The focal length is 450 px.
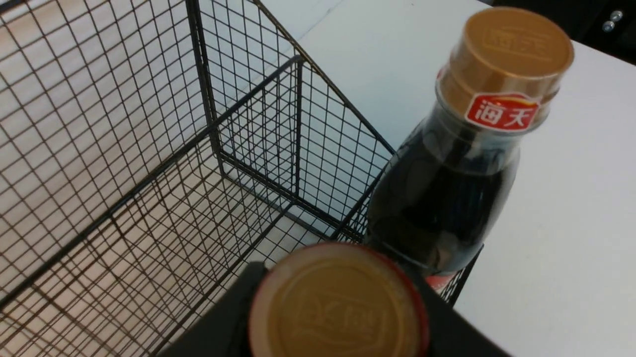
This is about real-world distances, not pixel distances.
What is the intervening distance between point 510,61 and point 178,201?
35.8cm

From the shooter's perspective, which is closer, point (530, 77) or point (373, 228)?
point (530, 77)

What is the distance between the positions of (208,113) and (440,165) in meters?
0.26

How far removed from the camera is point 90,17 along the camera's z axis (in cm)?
29.9

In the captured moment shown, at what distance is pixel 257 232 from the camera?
41.9cm

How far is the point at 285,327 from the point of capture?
0.08m

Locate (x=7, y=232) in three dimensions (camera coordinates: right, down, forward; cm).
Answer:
(-22.9, 3.6, 33.0)

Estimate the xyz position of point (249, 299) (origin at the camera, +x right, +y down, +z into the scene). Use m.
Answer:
(-0.014, 0.024, 0.093)

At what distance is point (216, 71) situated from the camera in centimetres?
46.3

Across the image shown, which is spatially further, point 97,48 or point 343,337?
point 97,48

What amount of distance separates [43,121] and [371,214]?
24.1 cm

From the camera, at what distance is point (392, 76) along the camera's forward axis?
0.56 m

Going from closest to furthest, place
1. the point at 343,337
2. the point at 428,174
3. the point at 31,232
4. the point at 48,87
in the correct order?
the point at 343,337 → the point at 428,174 → the point at 48,87 → the point at 31,232

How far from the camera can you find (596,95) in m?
0.57

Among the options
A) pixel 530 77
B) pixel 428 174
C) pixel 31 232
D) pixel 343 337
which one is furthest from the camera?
pixel 31 232

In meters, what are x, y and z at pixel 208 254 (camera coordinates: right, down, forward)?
(-0.091, 0.058, 0.370)

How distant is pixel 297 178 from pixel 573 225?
11.34 inches

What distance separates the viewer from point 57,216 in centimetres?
36.3

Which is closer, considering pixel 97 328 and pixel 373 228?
pixel 373 228

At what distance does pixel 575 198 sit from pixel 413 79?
228mm

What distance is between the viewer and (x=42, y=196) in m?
0.34

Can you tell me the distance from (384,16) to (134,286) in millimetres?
478

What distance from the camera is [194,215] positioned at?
1.313 feet
